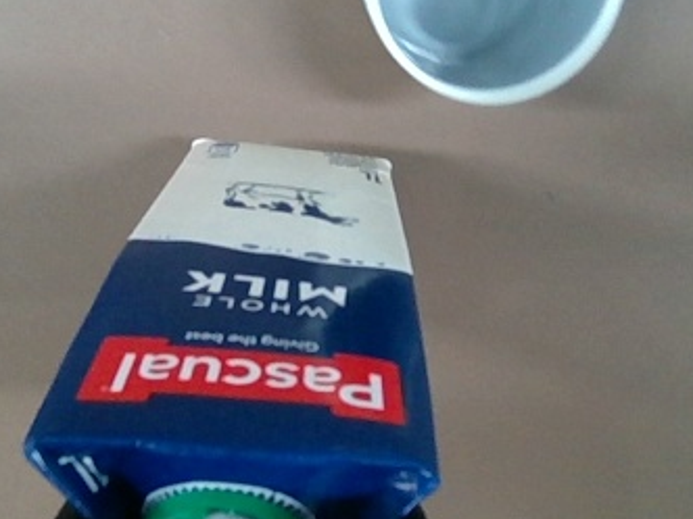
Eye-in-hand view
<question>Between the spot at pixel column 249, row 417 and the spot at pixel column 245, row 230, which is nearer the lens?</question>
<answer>the spot at pixel column 249, row 417</answer>
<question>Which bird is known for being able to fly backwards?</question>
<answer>The hummingbird is known for being able to fly backwards.</answer>
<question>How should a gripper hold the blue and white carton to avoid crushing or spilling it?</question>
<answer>Gently and upright</answer>
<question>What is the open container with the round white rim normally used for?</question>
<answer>Holding drinks or food</answer>
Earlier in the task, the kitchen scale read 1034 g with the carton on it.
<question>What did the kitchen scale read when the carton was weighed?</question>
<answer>The kitchen scale read 1034 g.</answer>
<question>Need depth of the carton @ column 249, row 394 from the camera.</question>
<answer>around 5.5 inches</answer>
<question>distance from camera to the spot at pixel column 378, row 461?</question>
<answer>around 5.1 inches</answer>
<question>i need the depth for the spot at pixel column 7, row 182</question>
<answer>around 14.4 inches</answer>
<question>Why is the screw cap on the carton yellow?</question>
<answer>The cap isn't yellow; it is green.</answer>
